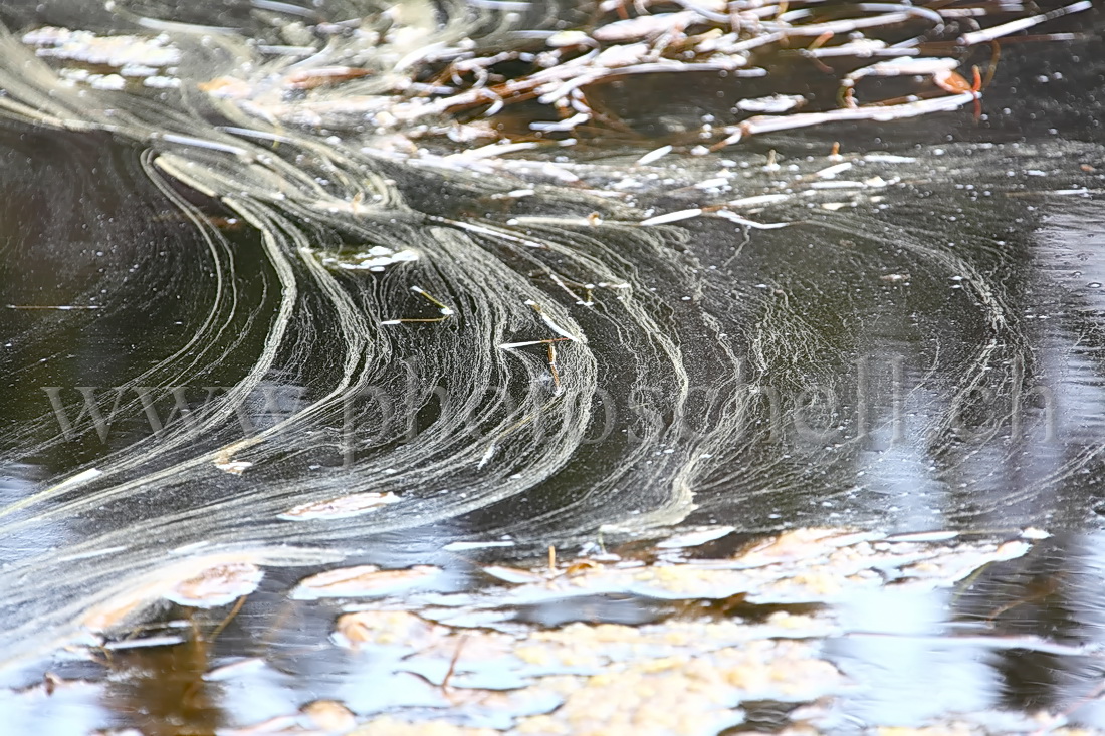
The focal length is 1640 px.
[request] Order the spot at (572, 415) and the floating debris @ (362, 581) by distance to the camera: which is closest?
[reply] The floating debris @ (362, 581)
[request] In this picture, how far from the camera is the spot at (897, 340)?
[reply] 123.8 centimeters
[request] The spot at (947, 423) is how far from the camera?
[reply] 112.5 centimeters
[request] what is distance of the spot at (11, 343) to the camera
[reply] 126.3 centimeters
